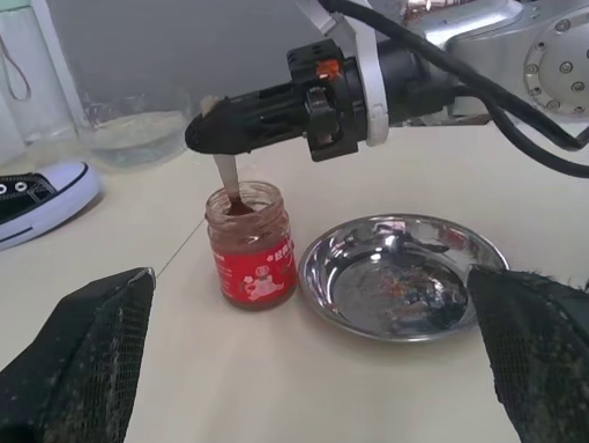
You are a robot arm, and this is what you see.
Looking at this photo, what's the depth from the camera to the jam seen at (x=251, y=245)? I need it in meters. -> 0.298 m.
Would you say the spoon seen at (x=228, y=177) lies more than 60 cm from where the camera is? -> No.
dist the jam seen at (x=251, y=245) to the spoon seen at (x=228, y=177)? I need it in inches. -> 1.9 in.
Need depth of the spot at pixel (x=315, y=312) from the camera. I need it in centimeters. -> 32.0 cm.
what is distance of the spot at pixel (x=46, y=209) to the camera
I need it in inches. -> 18.0 in.
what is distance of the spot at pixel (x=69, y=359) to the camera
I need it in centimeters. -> 6.1 cm.
